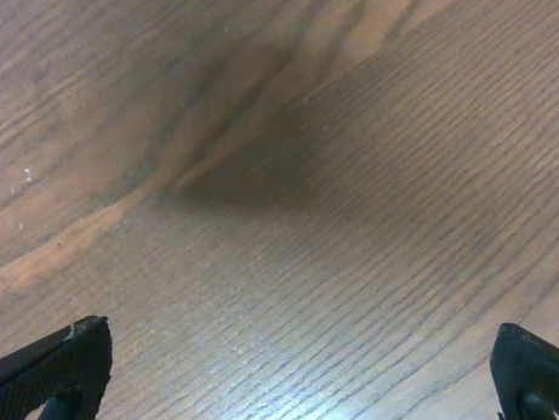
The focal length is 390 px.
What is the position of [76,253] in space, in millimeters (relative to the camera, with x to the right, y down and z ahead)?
(-108, 23, 215)

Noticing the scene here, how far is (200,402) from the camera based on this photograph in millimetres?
202

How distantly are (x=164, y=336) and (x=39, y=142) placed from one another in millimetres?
128

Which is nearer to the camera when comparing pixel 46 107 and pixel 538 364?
pixel 538 364

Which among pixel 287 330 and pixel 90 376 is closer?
pixel 90 376

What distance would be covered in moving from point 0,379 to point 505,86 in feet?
0.798

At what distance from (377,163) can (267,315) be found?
0.099 metres

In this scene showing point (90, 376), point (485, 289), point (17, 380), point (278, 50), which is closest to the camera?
point (17, 380)

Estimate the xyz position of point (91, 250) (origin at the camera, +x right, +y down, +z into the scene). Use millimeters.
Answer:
(-100, 22, 214)

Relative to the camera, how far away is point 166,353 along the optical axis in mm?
206

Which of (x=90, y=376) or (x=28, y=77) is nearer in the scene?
(x=90, y=376)

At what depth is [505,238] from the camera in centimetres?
20.1

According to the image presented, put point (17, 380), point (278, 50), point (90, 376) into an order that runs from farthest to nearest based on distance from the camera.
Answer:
point (278, 50) → point (90, 376) → point (17, 380)

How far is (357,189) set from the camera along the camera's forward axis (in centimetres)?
20.9

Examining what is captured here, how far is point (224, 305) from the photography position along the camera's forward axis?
0.207 metres

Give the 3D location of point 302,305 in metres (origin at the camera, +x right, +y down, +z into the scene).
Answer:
(0.012, 0.049, 0.204)

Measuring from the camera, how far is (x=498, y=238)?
0.661ft

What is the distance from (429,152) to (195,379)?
0.171 m

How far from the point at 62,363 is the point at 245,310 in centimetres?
12.9

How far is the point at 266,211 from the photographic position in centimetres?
21.1

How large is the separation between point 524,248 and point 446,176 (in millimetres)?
55

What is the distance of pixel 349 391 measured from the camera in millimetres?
198

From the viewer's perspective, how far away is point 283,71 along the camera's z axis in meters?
0.219
